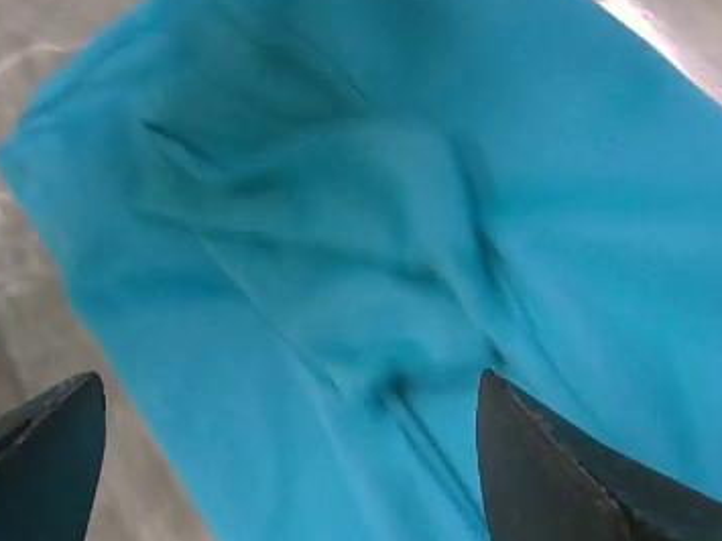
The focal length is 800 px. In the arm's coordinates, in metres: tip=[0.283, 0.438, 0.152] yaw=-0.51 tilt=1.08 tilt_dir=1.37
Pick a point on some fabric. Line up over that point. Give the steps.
Fabric: pixel (369, 165)
Going straight down, the gripper lands at: (504, 390)
Error right in the picture ≈ -0.040 m
Error up in the picture ≈ 0.077 m
Picture right, in the arm's axes = (cos(yaw), sin(yaw)) = (cos(-0.51), sin(-0.51)) = (0.873, -0.488)
Picture up, in the arm's axes = (-sin(yaw), cos(yaw)) = (0.488, 0.873)
Move = error right × picture right + error up × picture up = -0.040 × (0.873, -0.488) + 0.077 × (0.488, 0.873) = (0.003, 0.087) m
Target = tip + move = (0.283, 0.438) + (0.003, 0.087) = (0.286, 0.525) m
Length of the move = √(0.003² + 0.087²) = 0.087 m
Lined up before the move (within 0.02 m)? 0.087 ≥ 0.02, so no
